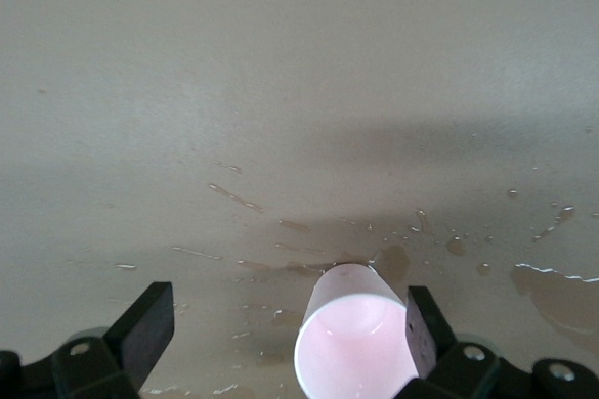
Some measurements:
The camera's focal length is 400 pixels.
Seen from the wrist camera, the cup is offset from the fingertips by 0.041 m right.
